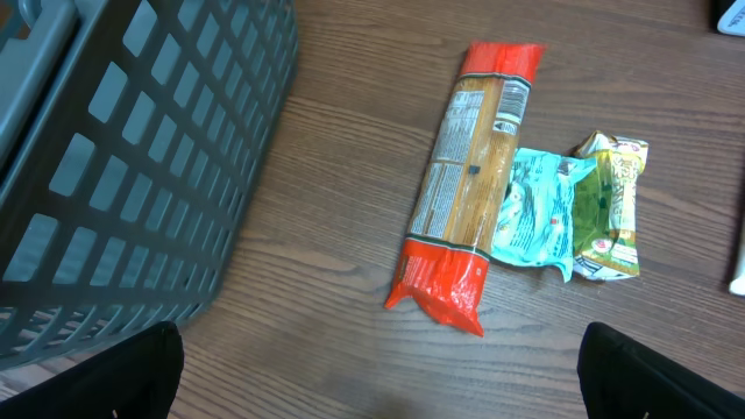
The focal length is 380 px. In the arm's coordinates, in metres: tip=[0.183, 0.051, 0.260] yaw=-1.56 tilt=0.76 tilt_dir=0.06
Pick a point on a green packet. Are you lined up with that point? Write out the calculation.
Green packet: pixel (607, 257)
Spot straight below the gripper: (383, 333)
Offset right in the image: about 0.188 m
Offset up in the image: about 0.063 m
Image right, in the arm's axes = (cos(yaw), sin(yaw)) = (cos(-1.56), sin(-1.56)) = (0.011, -1.000)
Image up, in the arm's axes = (-sin(yaw), cos(yaw)) = (1.000, 0.011)
Move = offset right * image right + offset up * image up = 0.188 * (0.011, -1.000) + 0.063 * (1.000, 0.011) = (0.065, -0.187) m
Goal = tip + move = (0.183, 0.051) + (0.065, -0.187) = (0.248, -0.136) m
Distance to move = sqrt(0.065^2 + (-0.187)^2) = 0.198 m
Lined up (within 0.02 m)? 0.198 >= 0.02, so no
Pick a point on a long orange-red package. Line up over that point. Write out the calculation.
Long orange-red package: pixel (444, 262)
Spot straight below the gripper: (383, 333)
Offset right in the image: about 0.053 m
Offset up in the image: about 0.060 m
Image right, in the arm's axes = (cos(yaw), sin(yaw)) = (cos(-1.56), sin(-1.56)) = (0.011, -1.000)
Image up, in the arm's axes = (-sin(yaw), cos(yaw)) = (1.000, 0.011)
Move = offset right * image right + offset up * image up = 0.053 * (0.011, -1.000) + 0.060 * (1.000, 0.011) = (0.061, -0.052) m
Goal = tip + move = (0.183, 0.051) + (0.061, -0.052) = (0.244, -0.001) m
Distance to move = sqrt(0.061^2 + (-0.052)^2) = 0.080 m
Lined up to begin with (within 0.02 m)? 0.080 >= 0.02, so no
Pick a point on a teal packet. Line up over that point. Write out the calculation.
Teal packet: pixel (531, 242)
Spot straight below the gripper: (383, 333)
Offset right in the image: about 0.133 m
Offset up in the image: about 0.080 m
Image right, in the arm's axes = (cos(yaw), sin(yaw)) = (cos(-1.56), sin(-1.56)) = (0.011, -1.000)
Image up, in the arm's axes = (-sin(yaw), cos(yaw)) = (1.000, 0.011)
Move = offset right * image right + offset up * image up = 0.133 * (0.011, -1.000) + 0.080 * (1.000, 0.011) = (0.081, -0.132) m
Goal = tip + move = (0.183, 0.051) + (0.081, -0.132) = (0.264, -0.081) m
Distance to move = sqrt(0.081^2 + (-0.132)^2) = 0.155 m
Lined up to begin with (within 0.02 m)? 0.155 >= 0.02, so no
